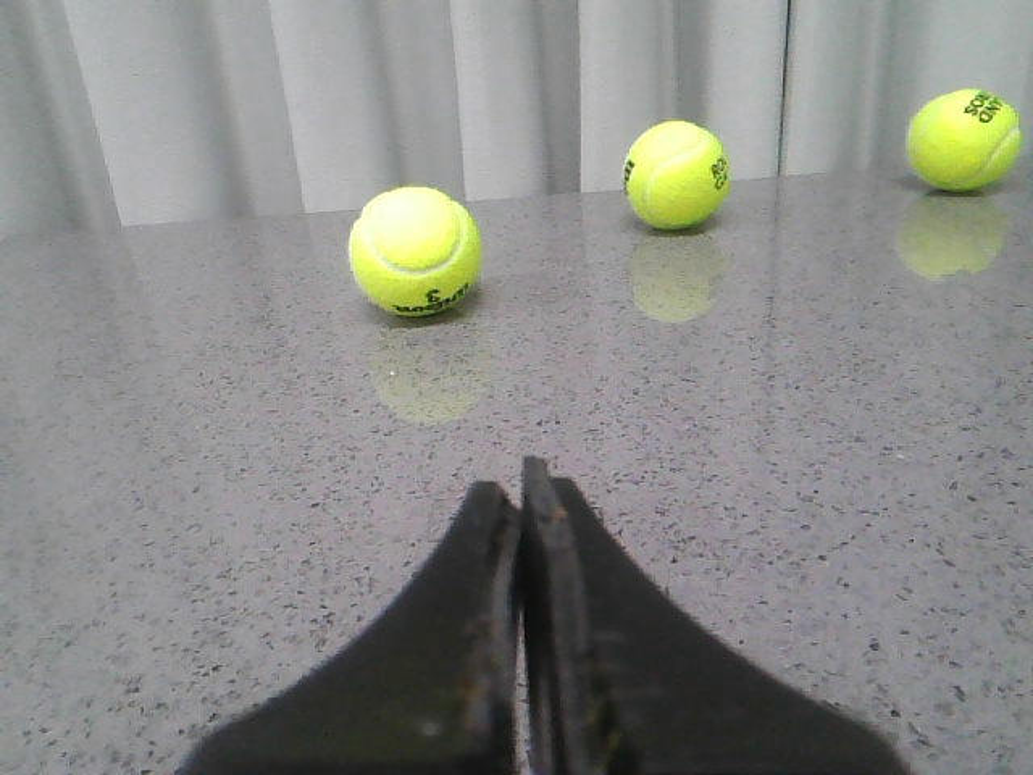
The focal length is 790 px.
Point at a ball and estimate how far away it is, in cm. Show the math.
Position in the image: (414, 242)
Edges: (349, 251), (480, 251)
Span in pixels = 480 - 349 = 131 px
Real span ≈ 6.6 cm
Distance = focal length · real span / span in pixels = 790 · 6.6 / 131 = 39.8 cm
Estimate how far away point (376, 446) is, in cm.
30.2
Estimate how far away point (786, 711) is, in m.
0.06
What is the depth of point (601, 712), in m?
0.07
